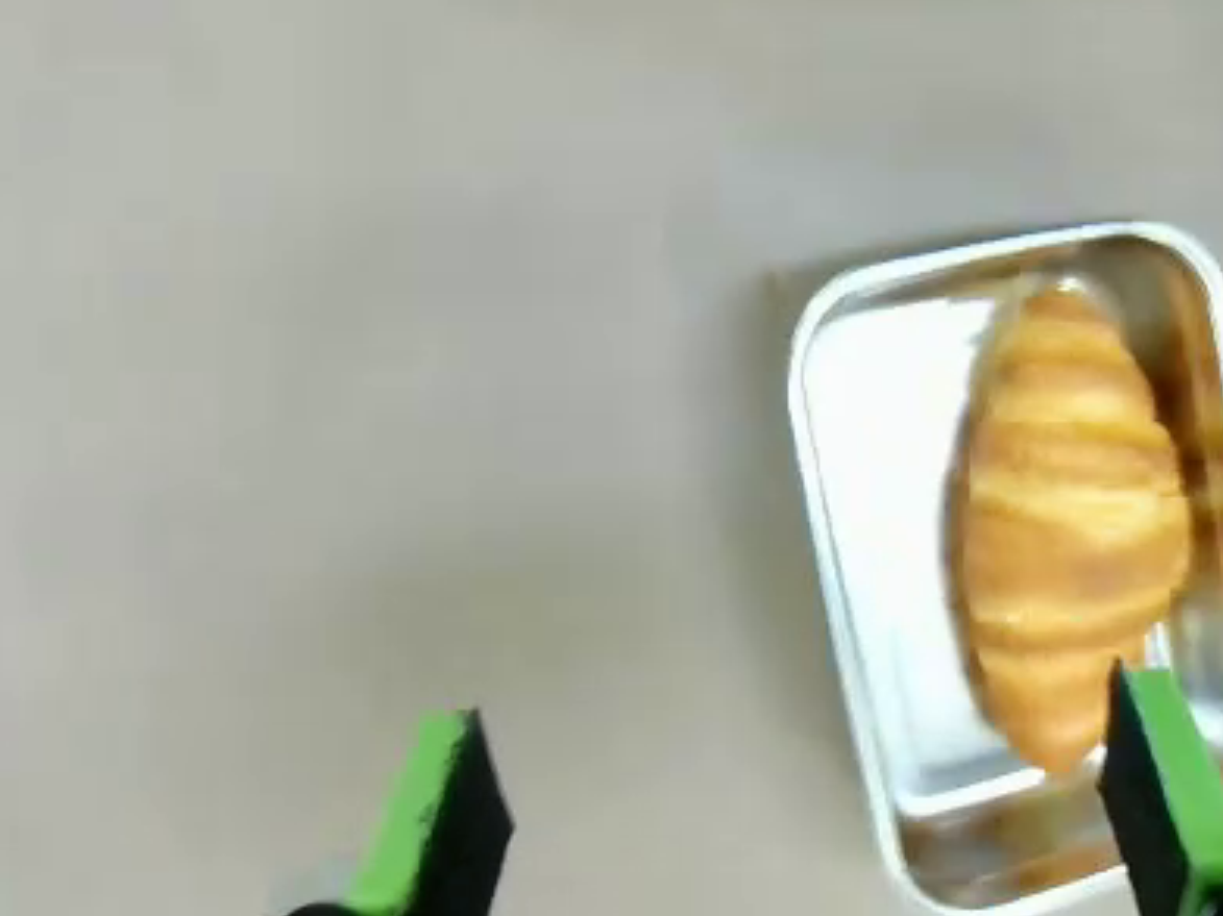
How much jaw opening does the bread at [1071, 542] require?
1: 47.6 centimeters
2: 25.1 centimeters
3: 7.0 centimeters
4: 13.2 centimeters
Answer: 3
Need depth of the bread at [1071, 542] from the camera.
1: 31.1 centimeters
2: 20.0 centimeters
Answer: 1
